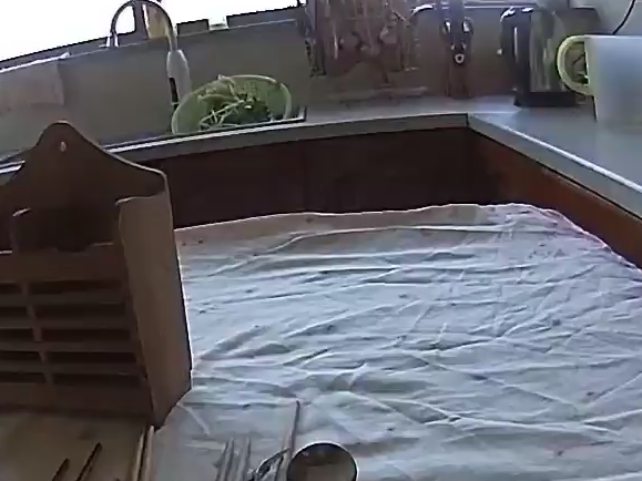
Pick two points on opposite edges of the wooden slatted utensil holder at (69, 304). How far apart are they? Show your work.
Actual size: about 19.0 cm
Edges: (39, 138), (76, 416)
Apparent size = sqrt((76 - 39)^2 + (416 - 138)^2) = 280 px
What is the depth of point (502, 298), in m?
0.52
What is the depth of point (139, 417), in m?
0.42
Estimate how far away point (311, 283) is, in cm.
61.1
